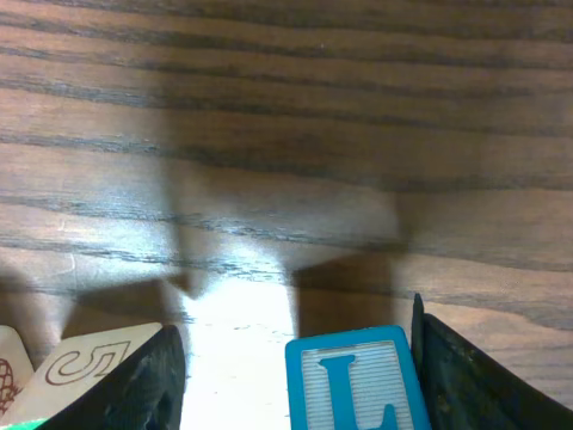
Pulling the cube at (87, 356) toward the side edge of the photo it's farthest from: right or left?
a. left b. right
b
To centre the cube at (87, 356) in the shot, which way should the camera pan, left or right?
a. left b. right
a
